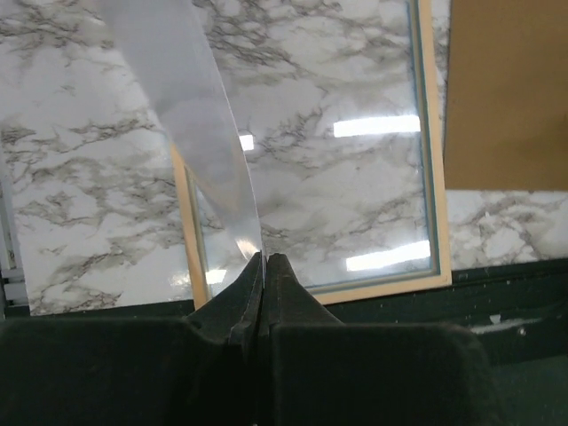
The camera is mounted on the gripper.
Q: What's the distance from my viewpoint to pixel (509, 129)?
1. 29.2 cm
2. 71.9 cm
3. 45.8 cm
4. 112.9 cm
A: 3.
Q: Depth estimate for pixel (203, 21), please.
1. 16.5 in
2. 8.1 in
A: 1.
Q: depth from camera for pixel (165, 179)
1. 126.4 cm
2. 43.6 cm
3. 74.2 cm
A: 2.
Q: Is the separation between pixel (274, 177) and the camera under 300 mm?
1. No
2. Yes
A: 1.
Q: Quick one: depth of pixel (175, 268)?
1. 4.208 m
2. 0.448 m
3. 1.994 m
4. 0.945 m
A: 2.
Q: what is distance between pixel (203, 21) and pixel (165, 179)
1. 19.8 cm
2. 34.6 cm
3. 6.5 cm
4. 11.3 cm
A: 1.
